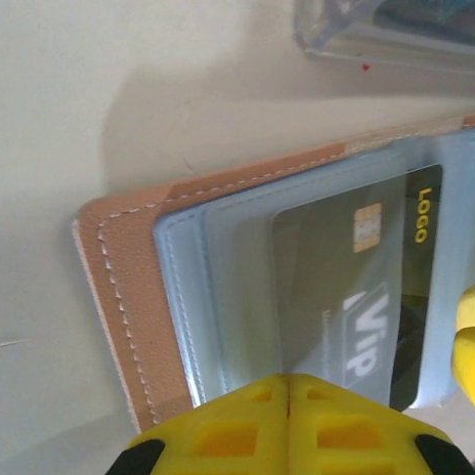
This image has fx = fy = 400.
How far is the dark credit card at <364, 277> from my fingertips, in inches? The dark credit card at <364, 277> sits 1.3 in from the gripper's fingertips.
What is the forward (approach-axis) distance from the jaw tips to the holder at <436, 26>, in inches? The forward distance from the fingertips along the tool axis to the holder at <436, 26> is 1.7 in.
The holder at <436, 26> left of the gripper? no
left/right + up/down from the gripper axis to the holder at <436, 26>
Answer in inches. To line the gripper up with the holder at <436, 26> in its own frame, it should move 1.4 in to the right and 3.1 in up.
